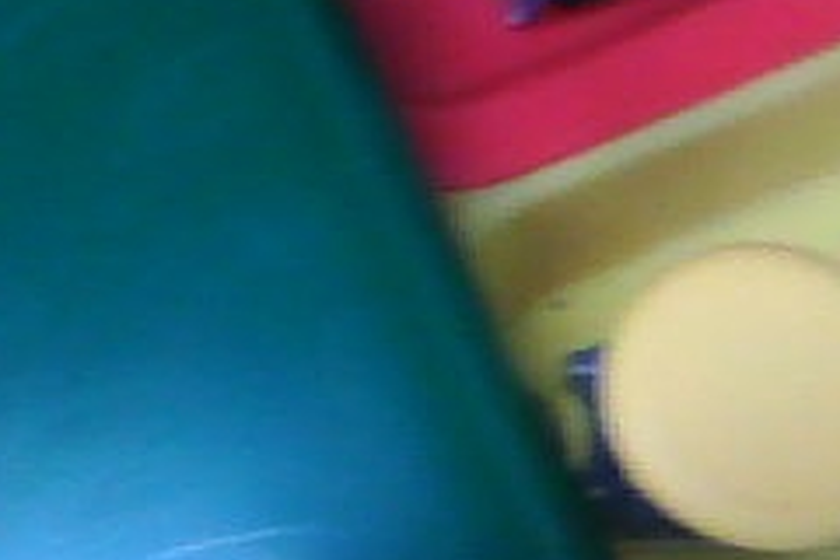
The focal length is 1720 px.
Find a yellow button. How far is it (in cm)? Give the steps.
Location: (761, 379)
Edge pixels: (764, 246), (764, 547)
Span in pixels = 547 − 246 = 301 px
Real span ≈ 3.7 cm
Depth = focal length × real span / span in pixels = 1720 × 3.7 / 301 = 21.1 cm
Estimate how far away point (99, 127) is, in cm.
23.9
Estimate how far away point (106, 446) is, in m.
0.229
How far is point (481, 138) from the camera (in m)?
0.271
